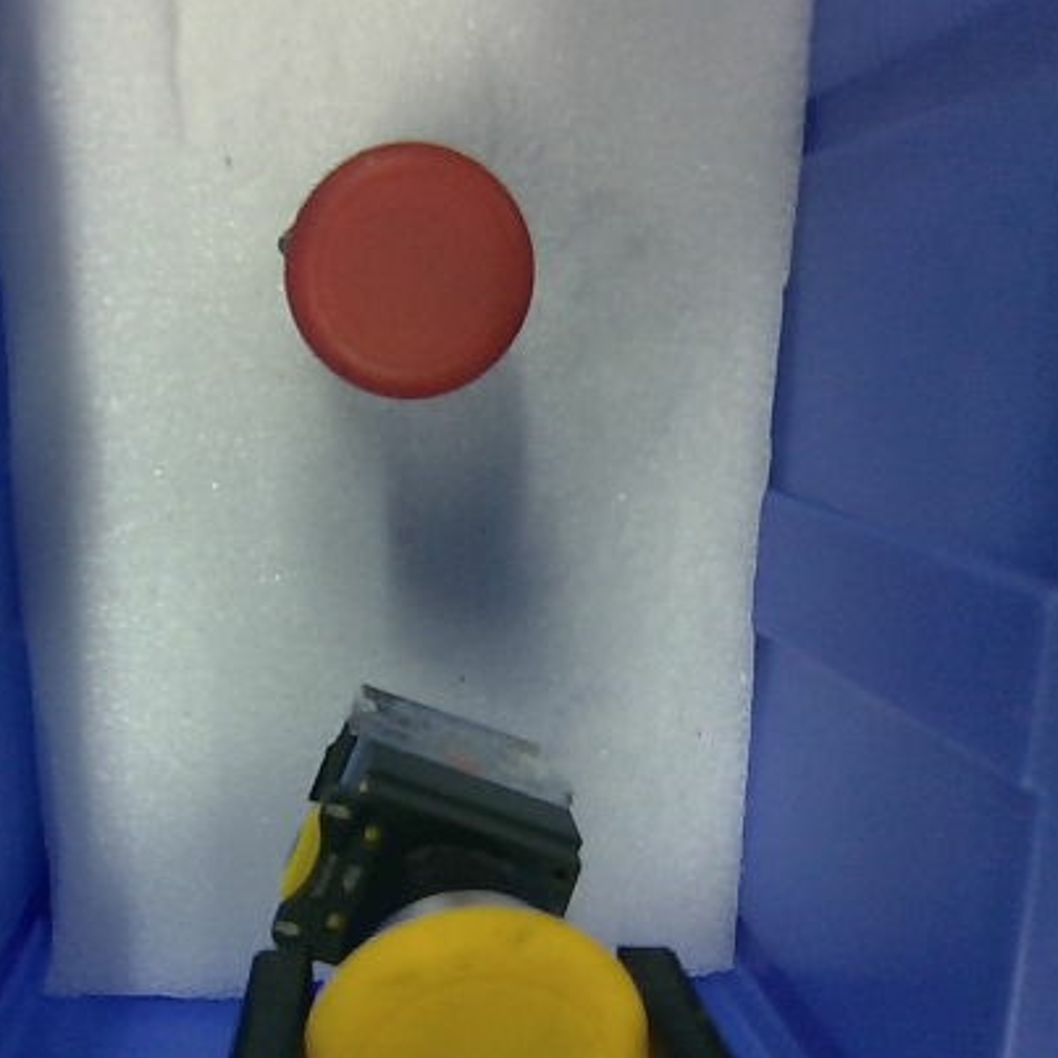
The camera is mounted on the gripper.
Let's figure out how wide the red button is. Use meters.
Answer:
The red button: about 0.038 m.
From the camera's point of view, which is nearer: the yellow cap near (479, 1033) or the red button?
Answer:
The yellow cap is closest.
